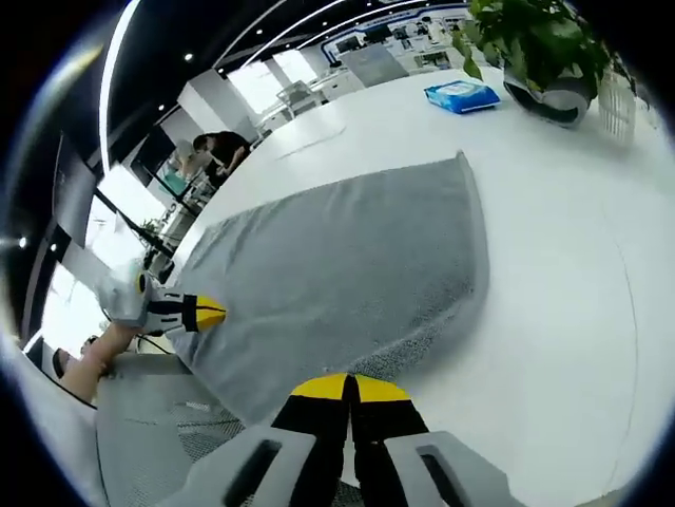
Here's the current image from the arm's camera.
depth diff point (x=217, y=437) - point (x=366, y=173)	-5.4 inches.
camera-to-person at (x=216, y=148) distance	72.0 inches.
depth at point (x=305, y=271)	9.6 inches.
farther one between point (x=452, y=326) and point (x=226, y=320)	Point (x=226, y=320).
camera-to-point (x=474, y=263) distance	6.1 inches.
